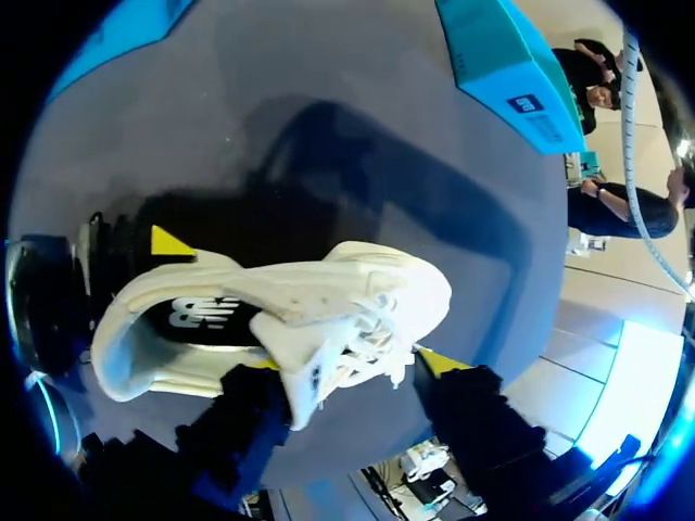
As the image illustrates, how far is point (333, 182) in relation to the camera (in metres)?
0.20

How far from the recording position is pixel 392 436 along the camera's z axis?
30.5 centimetres

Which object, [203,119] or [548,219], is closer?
[203,119]

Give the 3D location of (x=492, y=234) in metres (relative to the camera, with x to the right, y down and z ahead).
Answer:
(0.207, -0.051, 0.321)

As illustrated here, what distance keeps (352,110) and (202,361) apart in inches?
10.19

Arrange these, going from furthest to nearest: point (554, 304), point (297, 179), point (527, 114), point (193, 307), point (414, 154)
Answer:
point (554, 304) → point (527, 114) → point (414, 154) → point (297, 179) → point (193, 307)

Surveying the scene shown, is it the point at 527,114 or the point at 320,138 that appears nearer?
the point at 320,138

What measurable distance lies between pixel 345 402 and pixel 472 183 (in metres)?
0.34

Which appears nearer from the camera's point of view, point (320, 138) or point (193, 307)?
point (193, 307)

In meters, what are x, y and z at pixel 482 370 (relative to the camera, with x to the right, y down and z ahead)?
(0.057, 0.050, 0.091)

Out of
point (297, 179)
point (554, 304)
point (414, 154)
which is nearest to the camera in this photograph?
point (297, 179)

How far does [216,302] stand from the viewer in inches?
5.28

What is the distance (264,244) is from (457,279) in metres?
0.24

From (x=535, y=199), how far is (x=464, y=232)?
11.71 inches

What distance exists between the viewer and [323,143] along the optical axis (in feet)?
0.61

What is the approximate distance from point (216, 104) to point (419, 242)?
0.26 meters

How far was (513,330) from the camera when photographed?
1.391ft

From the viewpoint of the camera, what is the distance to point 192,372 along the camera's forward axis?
0.11 meters

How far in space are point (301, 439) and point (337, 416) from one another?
0.06 meters

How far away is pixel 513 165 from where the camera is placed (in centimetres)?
33.3

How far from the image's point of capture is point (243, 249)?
0.17 meters

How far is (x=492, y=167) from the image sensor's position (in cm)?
30.2

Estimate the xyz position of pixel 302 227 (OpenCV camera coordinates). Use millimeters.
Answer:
(-53, -35, 194)
